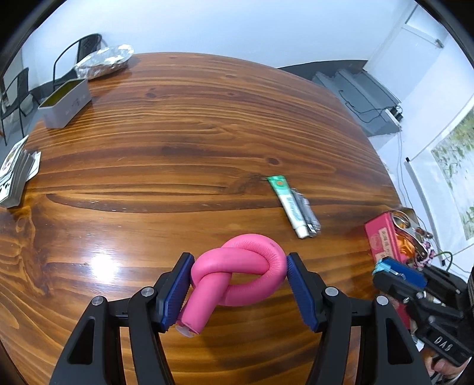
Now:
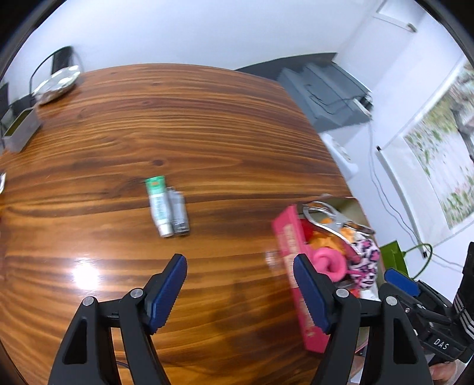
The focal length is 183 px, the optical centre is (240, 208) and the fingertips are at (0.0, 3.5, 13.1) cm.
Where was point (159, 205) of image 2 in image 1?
[291, 206]
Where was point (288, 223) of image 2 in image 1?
[384, 227]
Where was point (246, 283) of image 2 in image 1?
[355, 278]
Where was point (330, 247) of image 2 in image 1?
[406, 247]
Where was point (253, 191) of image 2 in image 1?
[350, 198]
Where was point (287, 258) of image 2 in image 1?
[378, 255]
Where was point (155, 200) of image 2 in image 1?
[286, 201]
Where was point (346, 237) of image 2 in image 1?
[418, 239]
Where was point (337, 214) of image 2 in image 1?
[411, 221]
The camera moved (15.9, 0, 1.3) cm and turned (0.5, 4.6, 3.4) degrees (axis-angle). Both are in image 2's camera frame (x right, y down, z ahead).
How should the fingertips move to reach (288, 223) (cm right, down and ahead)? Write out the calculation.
In image 1: (384, 227)
Lens distortion: too large to triangulate
Depth ≈ 24.2 cm
Right of the camera ≈ 6.5 cm
Down from the camera ≈ 2.0 cm
Offset = (right, down, depth) - fingertips = (6.5, 2.0, 24.2) - (0.0, 3.5, 13.1) = (6.5, -1.5, 11.1) cm
Is that point where the fingertips would close? no
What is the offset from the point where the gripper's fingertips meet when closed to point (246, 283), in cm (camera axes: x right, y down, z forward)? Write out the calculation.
In image 1: (355, 278)
Lens distortion: too large to triangulate
Depth ≈ 22.7 cm
Right of the camera ≈ 0.8 cm
Down from the camera ≈ 9.9 cm
Offset = (right, down, depth) - fingertips = (0.8, 9.9, 22.7) - (0.0, 3.5, 13.1) = (0.8, 6.4, 9.6) cm
Is that point where the fingertips would close? no
